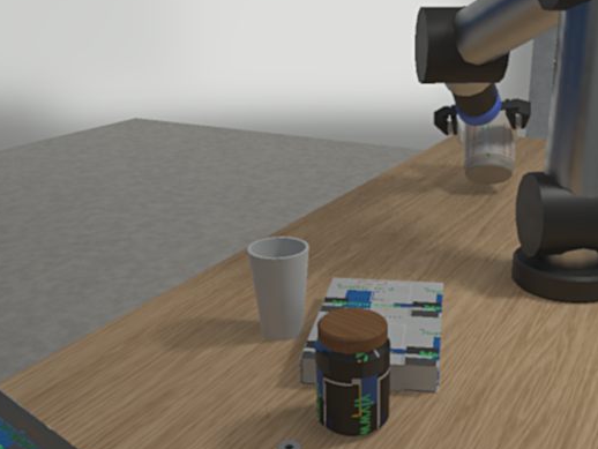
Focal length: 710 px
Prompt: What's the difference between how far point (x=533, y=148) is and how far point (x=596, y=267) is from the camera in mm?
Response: about 741 mm

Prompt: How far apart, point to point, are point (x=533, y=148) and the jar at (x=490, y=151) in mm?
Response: about 445 mm

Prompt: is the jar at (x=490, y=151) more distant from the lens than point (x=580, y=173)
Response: yes

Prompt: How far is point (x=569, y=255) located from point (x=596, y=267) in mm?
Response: about 40 mm

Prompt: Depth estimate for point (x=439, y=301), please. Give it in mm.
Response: about 781 mm

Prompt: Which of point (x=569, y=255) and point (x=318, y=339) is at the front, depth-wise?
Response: point (x=318, y=339)

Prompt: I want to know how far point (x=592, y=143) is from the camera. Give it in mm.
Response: about 788 mm

